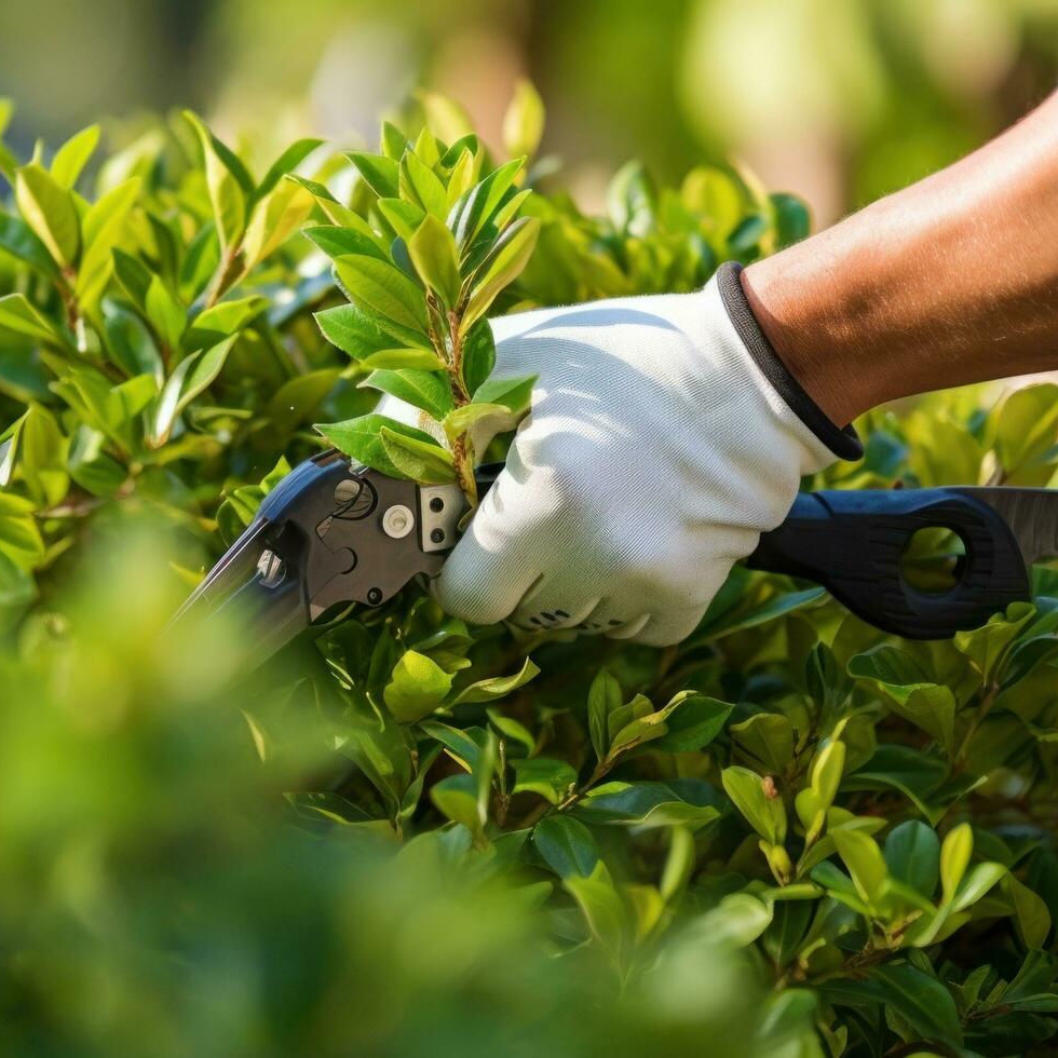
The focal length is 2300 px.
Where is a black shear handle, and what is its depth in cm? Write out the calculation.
Position in the image: (877, 546)
Endpoints: (476, 478), (1032, 581)
Size in pixels = sqrt((1032 - 476)**2 + (581 - 478)**2) = 565 px
True size ~ 20.3 cm
Distance = focal length * true size / size in pixels = 2300 * 20.3 / 565 = 82.6 cm
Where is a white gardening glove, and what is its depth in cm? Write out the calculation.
Position in the image: (637, 465)
Endpoints: (490, 620), (761, 333)
Size in pixels = sqrt((761 - 490)**2 + (620 - 333)**2) = 395 px
True size ~ 14.2 cm
Distance = focal length * true size / size in pixels = 2300 * 14.2 / 395 = 82.7 cm
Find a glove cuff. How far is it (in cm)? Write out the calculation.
Position in the image: (776, 367)
Endpoints: (715, 276), (846, 458)
Size in pixels = sqrt((846 - 715)**2 + (458 - 276)**2) = 224 px
True size ~ 8.2 cm
Distance = focal length * true size / size in pixels = 2300 * 8.2 / 224 = 84.2 cm
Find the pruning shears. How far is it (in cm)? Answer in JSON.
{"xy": [816, 541], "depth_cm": 83.2}
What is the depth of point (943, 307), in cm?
81.1
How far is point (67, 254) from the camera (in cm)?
84.7
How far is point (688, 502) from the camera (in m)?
0.820
